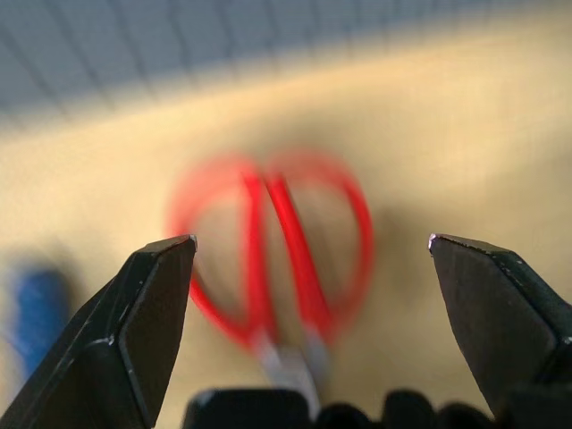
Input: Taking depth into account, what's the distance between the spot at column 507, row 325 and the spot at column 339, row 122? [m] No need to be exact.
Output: 0.15 meters
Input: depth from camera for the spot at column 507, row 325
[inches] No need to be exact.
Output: 3 inches
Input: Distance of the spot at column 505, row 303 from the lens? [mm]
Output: 71 millimeters
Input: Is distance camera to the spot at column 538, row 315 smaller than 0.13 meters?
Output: Yes
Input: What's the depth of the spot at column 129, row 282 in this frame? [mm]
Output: 70 millimeters
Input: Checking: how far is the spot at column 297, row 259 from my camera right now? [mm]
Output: 160 millimeters
